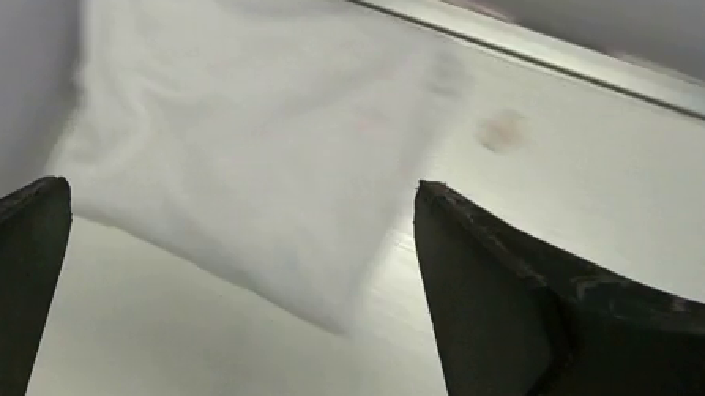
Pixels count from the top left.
Could you work out how far sideways the hand must move to line up with the metal rail? Measure in m. A rough figure will do. Reply in plain English.
Roughly 0.23m to the right for the metal rail.
How much more must the gripper move forward for its fingers to be level with the metal rail? Measure in m. A rough figure will do. Reply in plain English.
About 0.23m along the axis.
Estimate the straight-line distance from the gripper tips to the white t-shirt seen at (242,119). Measure in m. A rough figure will do. Reply in plain English.
0.30m.
